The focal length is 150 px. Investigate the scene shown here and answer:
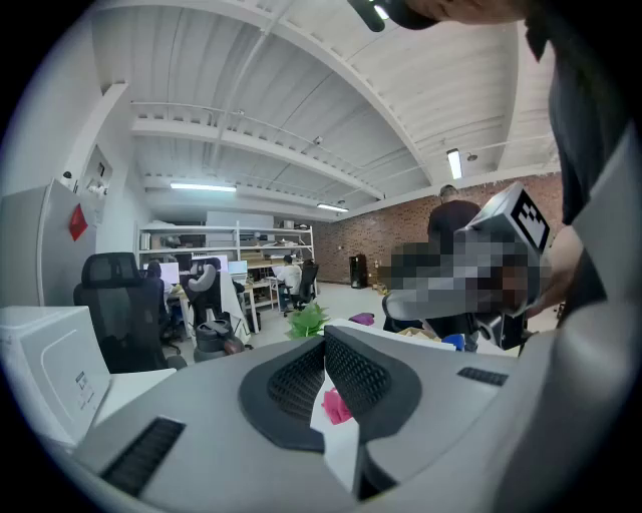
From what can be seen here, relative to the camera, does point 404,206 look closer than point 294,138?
No

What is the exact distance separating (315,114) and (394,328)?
7.970ft

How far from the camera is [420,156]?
2069mm

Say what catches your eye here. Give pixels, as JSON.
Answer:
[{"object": "cloth", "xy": [336, 406]}]

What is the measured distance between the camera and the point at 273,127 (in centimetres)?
160.3

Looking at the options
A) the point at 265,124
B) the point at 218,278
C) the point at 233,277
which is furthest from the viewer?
the point at 233,277

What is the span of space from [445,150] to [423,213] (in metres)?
1.959

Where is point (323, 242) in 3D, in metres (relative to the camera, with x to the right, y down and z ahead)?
(0.040, -0.417, 5.894)

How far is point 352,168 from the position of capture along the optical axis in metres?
2.856

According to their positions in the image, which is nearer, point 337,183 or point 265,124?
point 265,124

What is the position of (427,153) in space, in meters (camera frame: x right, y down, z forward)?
(1.921, -1.827, 2.132)

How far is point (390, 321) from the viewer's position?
1024 mm

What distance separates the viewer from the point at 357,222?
5008mm

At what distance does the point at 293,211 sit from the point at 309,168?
1.823 meters

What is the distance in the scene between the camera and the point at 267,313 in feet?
9.087

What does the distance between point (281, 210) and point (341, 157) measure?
6.887 ft

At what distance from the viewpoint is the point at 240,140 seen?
5.067 ft

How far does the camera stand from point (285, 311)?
2.750 metres
